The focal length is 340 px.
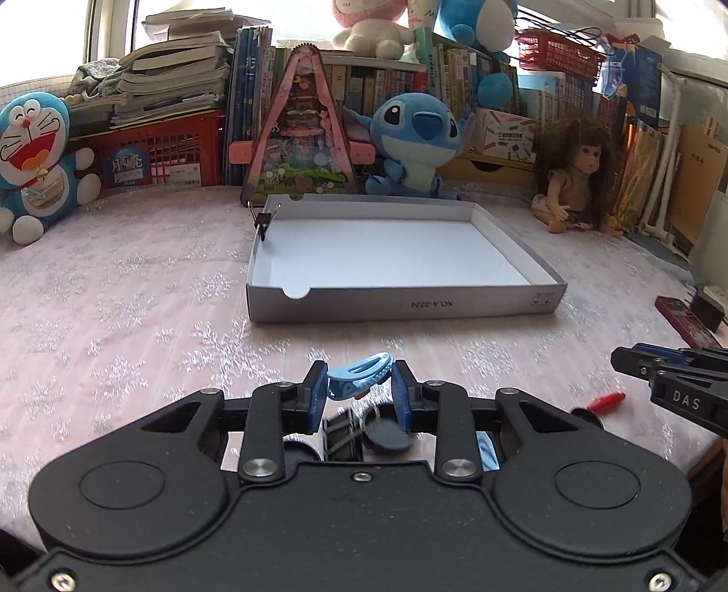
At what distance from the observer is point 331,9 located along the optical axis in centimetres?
55.2

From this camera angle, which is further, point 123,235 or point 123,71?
point 123,71

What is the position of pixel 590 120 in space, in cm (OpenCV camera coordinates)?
(43.8, -31.9, 48.5)

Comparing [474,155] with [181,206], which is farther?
[474,155]

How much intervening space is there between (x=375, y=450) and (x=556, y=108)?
2.459 ft

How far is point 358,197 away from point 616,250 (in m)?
0.486

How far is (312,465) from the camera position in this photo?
6.2 cm

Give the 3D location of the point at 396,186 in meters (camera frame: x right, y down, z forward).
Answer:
(0.054, -0.157, 0.511)

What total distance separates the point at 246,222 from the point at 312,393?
1.212 feet

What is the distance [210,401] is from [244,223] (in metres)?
0.373

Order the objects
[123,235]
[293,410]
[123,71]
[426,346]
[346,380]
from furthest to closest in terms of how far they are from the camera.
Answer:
[123,71], [123,235], [426,346], [346,380], [293,410]

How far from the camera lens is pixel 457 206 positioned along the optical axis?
48.6 cm

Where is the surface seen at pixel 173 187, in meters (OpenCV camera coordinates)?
(-0.335, -0.177, 0.519)

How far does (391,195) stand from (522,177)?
0.324 m

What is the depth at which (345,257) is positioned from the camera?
0.368 m

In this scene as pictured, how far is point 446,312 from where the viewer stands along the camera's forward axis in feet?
0.940

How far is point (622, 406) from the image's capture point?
0.691ft

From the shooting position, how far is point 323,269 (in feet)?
1.123

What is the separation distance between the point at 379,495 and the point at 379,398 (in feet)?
0.545

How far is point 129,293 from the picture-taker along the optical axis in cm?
27.4

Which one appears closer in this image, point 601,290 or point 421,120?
point 601,290

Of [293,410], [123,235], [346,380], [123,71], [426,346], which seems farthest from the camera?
[123,71]

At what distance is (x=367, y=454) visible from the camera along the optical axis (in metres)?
0.178
